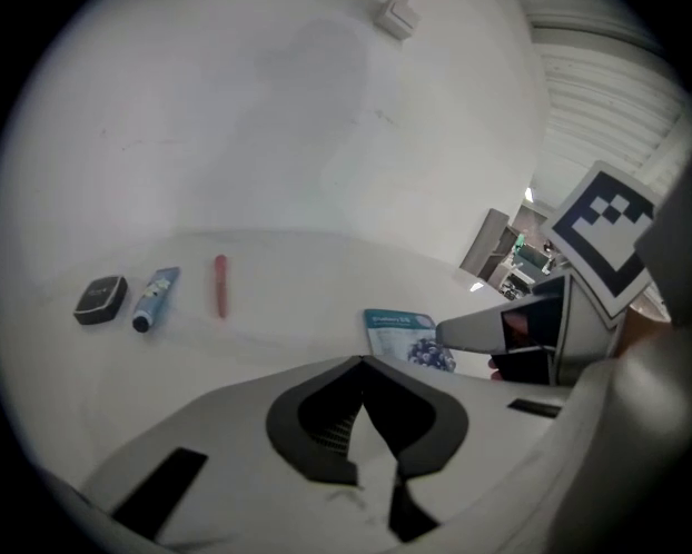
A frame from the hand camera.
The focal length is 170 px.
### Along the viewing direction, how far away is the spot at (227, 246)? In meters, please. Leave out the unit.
0.25

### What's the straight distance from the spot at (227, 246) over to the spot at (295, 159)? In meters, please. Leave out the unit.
0.21

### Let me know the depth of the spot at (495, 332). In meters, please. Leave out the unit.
0.09

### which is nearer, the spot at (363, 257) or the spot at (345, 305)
spot at (345, 305)

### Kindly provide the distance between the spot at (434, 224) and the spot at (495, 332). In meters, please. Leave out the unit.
0.63

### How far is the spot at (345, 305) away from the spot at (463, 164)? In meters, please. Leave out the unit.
0.70

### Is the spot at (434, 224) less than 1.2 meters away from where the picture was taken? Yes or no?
Yes

